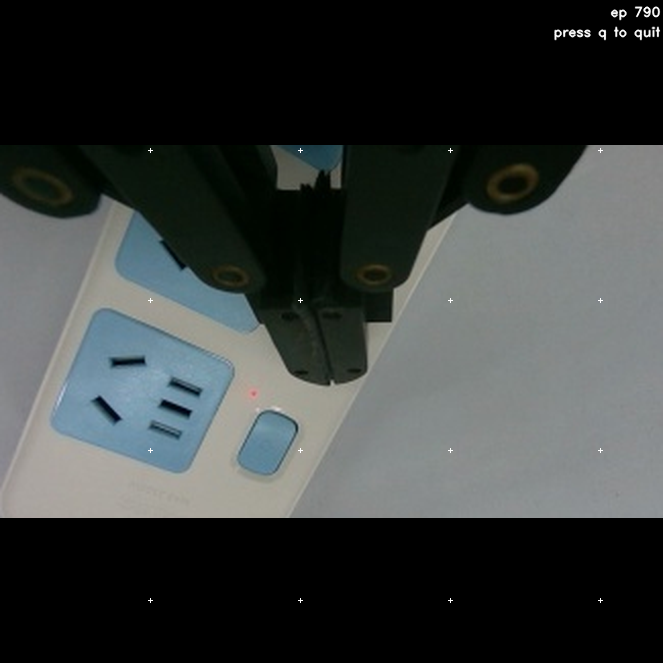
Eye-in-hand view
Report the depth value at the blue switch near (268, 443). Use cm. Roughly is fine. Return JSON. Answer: {"estimate_cm": 12}
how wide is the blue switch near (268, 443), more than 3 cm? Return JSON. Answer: {"estimate": false}
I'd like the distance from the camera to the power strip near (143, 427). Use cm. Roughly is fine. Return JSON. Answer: {"estimate_cm": 11}
